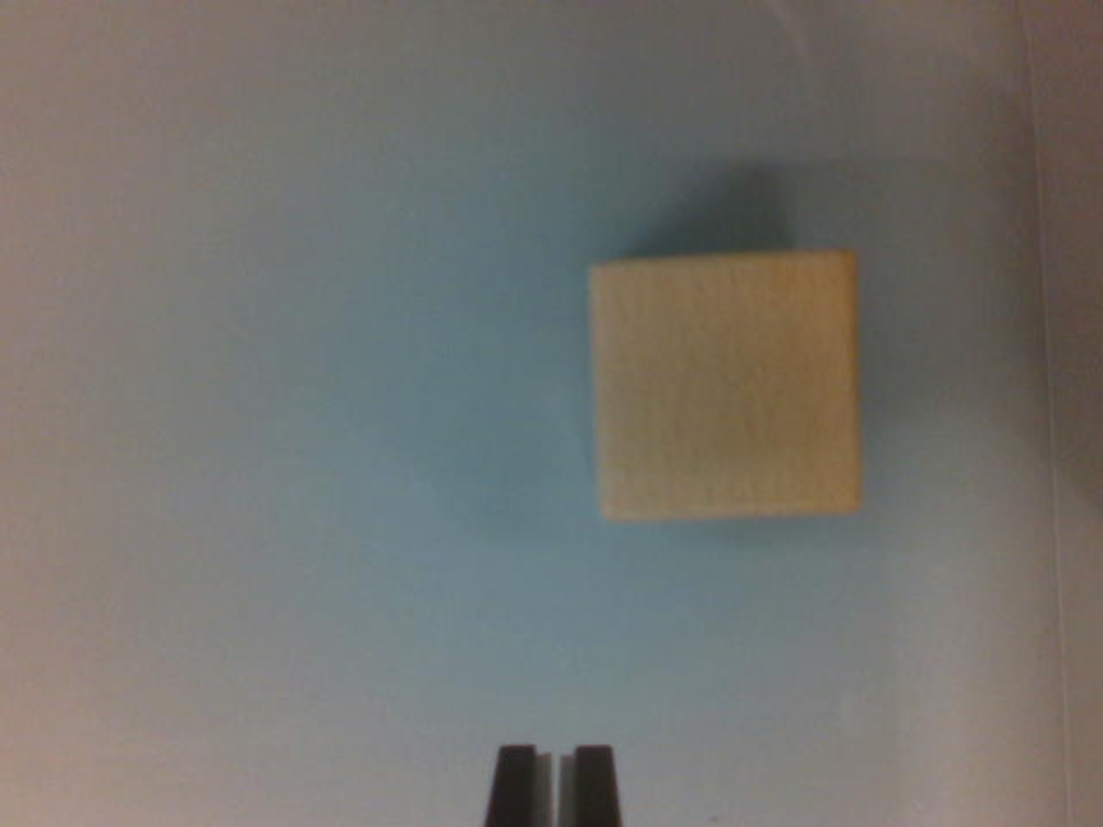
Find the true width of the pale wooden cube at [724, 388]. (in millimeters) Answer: Around 44 mm
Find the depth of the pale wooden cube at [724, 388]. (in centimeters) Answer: Around 17.6 cm
